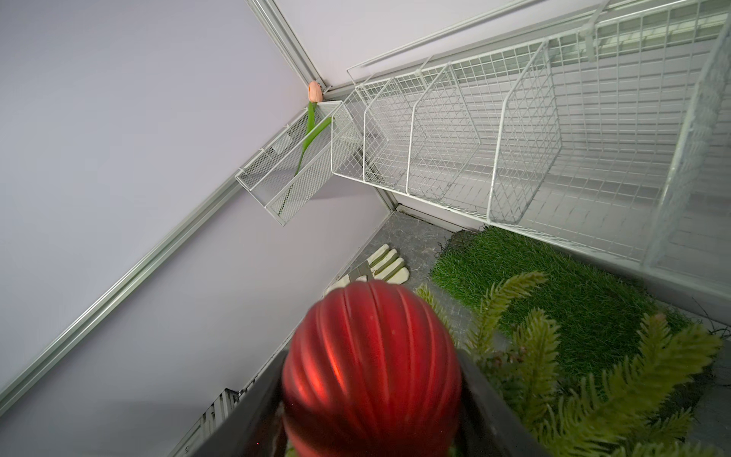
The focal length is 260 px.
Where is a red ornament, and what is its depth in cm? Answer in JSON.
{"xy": [371, 376], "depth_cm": 6.4}
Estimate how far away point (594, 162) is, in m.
0.304
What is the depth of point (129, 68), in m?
0.477
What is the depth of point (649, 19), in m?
0.181
